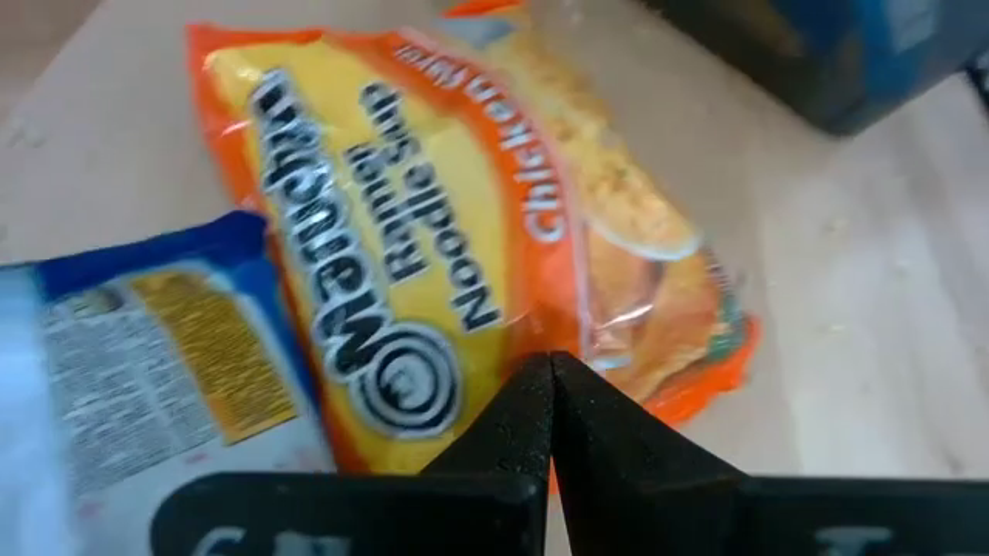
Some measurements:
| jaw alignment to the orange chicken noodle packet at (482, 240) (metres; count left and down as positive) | +0.01, -0.03 |
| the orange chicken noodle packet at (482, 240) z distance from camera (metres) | 0.11 |
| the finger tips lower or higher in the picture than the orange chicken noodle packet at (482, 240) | lower |
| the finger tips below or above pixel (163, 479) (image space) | above |
